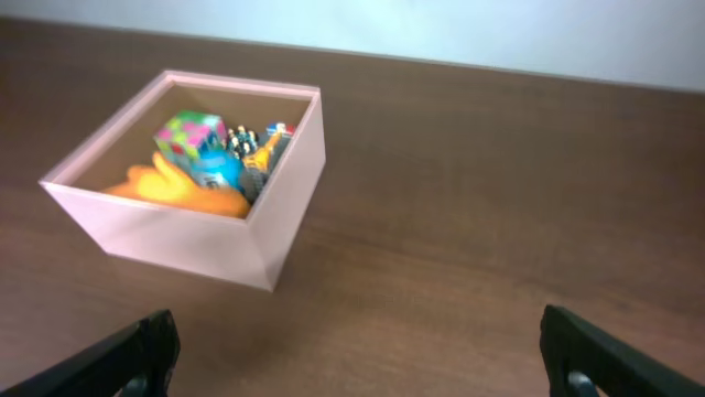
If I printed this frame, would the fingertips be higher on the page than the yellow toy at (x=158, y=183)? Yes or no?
No
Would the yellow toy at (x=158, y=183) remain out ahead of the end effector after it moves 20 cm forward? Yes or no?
Yes
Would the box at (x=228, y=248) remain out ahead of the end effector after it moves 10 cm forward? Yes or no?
Yes
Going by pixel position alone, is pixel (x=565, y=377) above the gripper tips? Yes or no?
No
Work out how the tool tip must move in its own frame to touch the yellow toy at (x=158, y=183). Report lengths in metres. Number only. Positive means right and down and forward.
(-0.19, 0.06, 0.25)
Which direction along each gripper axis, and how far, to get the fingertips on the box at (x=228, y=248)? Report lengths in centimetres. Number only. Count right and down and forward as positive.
(-10, 9, 18)
